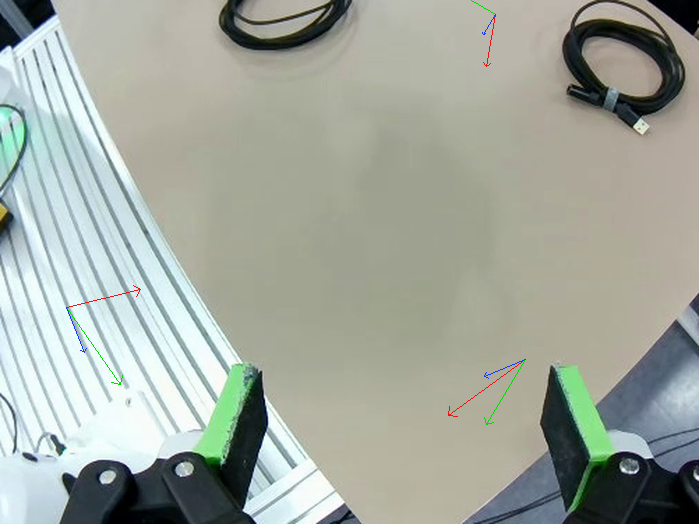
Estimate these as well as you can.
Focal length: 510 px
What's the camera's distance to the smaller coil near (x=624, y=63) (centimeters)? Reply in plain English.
The camera depth at the smaller coil near (x=624, y=63) is 45.0 centimeters.
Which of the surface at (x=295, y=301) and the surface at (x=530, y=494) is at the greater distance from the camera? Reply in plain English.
Measured from the camera, the farther of the surface at (x=295, y=301) and the surface at (x=530, y=494) is the surface at (x=530, y=494).
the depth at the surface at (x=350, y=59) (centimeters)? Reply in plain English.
From the lens, the surface at (x=350, y=59) is about 49.4 centimeters away.
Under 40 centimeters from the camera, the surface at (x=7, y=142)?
No
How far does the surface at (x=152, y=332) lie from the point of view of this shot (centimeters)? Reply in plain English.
Measured from the camera, the surface at (x=152, y=332) is 58.2 centimeters away.
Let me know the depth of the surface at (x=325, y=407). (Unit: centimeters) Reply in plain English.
The camera depth at the surface at (x=325, y=407) is 38.0 centimeters.
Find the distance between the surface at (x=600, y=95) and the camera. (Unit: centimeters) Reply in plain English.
From the lens, the surface at (x=600, y=95) is about 42.5 centimeters away.
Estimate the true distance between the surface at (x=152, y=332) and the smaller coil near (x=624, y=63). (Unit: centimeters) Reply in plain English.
The segment joining the surface at (x=152, y=332) and the smaller coil near (x=624, y=63) has a length of 62.1 centimeters.
